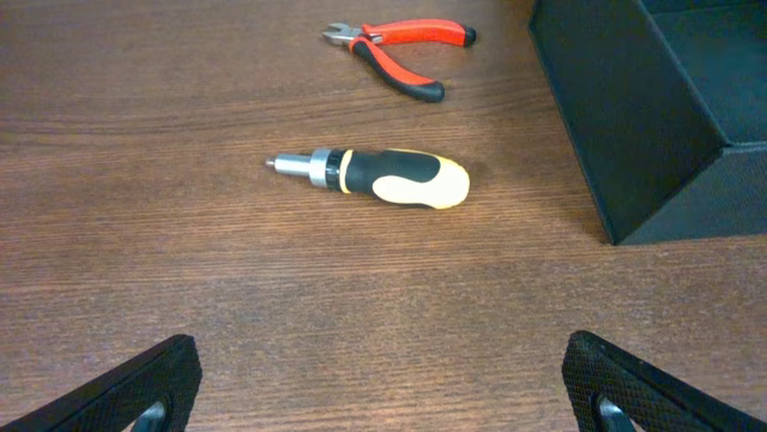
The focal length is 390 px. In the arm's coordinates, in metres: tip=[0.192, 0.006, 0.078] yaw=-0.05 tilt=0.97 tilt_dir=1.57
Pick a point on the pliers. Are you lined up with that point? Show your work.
Pliers: at (420, 30)
Spot straight below the gripper: (396, 392)
Gap right in the picture ≈ 0.020 m
Gap up in the picture ≈ 0.237 m
Picture right, in the arm's axes = (cos(yaw), sin(yaw)) = (cos(-0.05), sin(-0.05)) = (0.999, -0.050)
Picture up, in the arm's axes = (-sin(yaw), cos(yaw)) = (0.050, 0.999)
Move = gap right · picture right + gap up · picture up = 0.020 · (0.999, -0.050) + 0.237 · (0.050, 0.999) = (0.032, 0.236) m
Target = tip + move = (0.192, 0.006) + (0.032, 0.236) = (0.224, 0.242) m
Distance to move = √(0.032² + 0.236²) = 0.238 m
Lined up (within 0.02 m)? 0.238 ≥ 0.02, so no
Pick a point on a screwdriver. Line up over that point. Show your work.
Screwdriver: at (403, 175)
Spot straight below the gripper: (396, 392)
Gap right in the picture ≈ 0.006 m
Gap up in the picture ≈ 0.097 m
Picture right, in the arm's axes = (cos(yaw), sin(yaw)) = (cos(-0.05), sin(-0.05)) = (0.999, -0.050)
Picture up, in the arm's axes = (-sin(yaw), cos(yaw)) = (0.050, 0.999)
Move = gap right · picture right + gap up · picture up = 0.006 · (0.999, -0.050) + 0.097 · (0.050, 0.999) = (0.011, 0.097) m
Target = tip + move = (0.192, 0.006) + (0.011, 0.097) = (0.203, 0.103) m
Distance to move = √(0.011² + 0.097²) = 0.098 m
Lined up before the move (within 0.02 m)? 0.098 ≥ 0.02, so no
